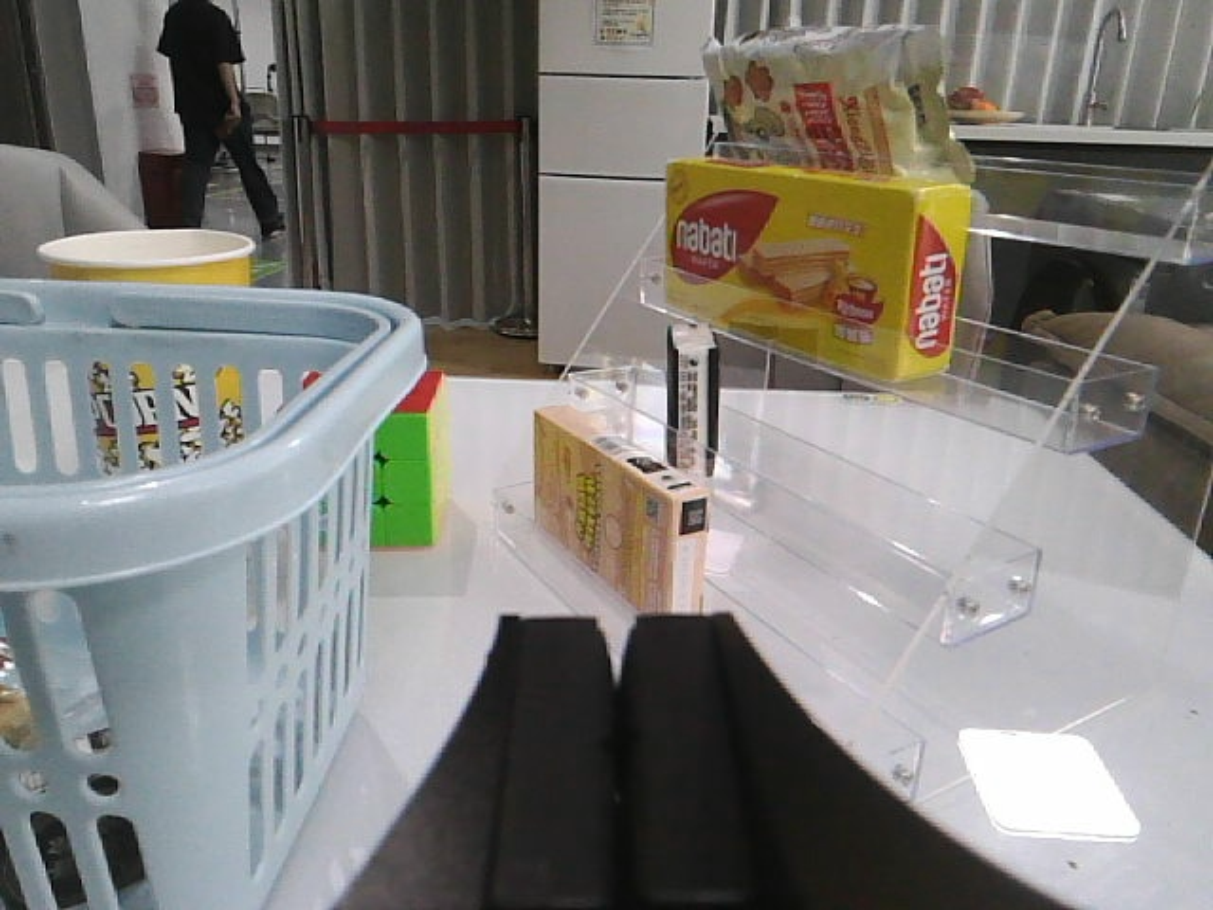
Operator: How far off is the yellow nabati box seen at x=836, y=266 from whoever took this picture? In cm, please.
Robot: 46.1
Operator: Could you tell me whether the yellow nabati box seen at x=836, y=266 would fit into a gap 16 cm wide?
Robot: Yes
